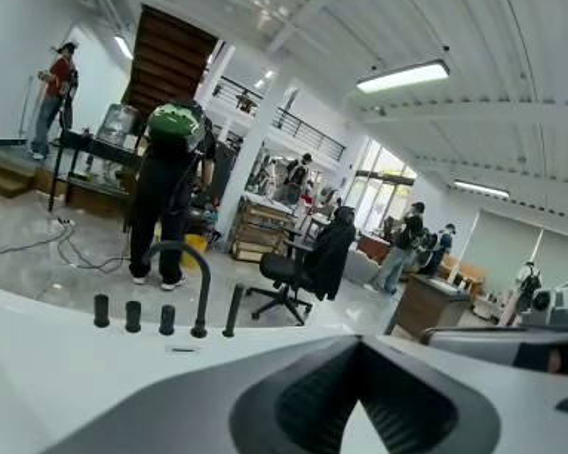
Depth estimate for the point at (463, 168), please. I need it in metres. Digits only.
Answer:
2.940
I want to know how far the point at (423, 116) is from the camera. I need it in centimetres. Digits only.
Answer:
213.3
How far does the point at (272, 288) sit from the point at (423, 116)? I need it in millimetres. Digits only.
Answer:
2575
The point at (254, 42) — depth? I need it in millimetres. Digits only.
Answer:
2274
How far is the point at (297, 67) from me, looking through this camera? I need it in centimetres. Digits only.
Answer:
258.8
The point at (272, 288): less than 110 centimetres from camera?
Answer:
no
